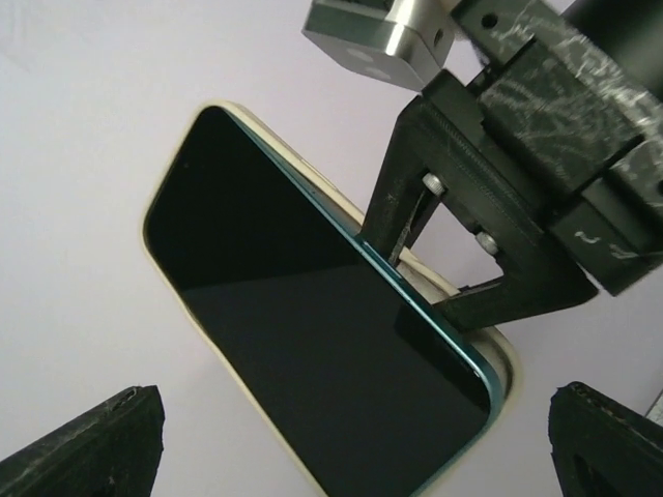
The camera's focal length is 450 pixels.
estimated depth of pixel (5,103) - 35cm
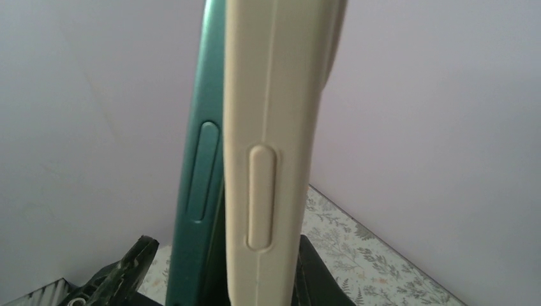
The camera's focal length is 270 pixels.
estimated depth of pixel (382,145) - 50cm
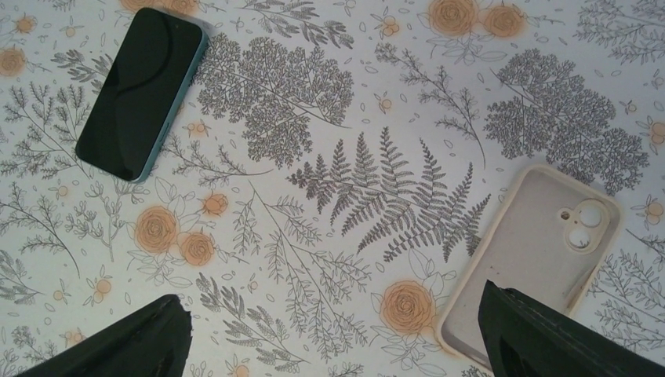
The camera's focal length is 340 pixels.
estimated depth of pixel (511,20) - 27cm
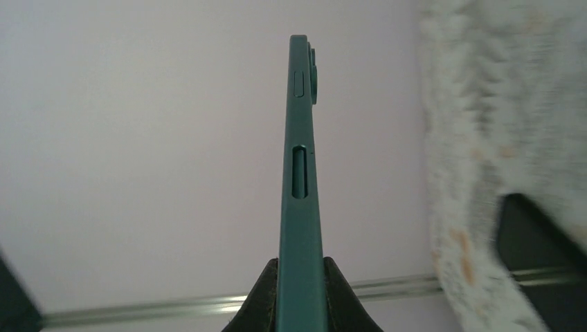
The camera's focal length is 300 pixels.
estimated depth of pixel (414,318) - 56cm
